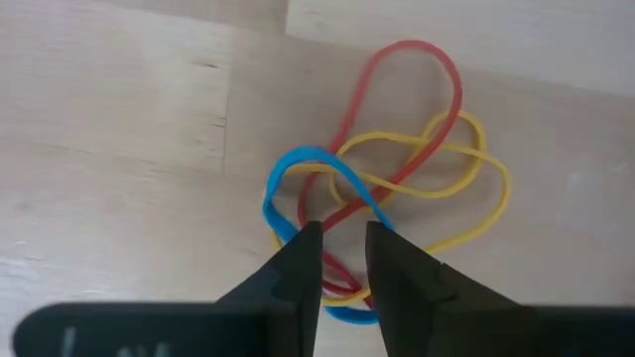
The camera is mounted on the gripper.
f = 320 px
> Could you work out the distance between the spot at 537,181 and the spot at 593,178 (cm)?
1.8 centimeters
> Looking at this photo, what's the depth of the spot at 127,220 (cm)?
11.7 centimeters
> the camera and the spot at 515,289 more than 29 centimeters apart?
nope
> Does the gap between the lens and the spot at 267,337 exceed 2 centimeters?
yep
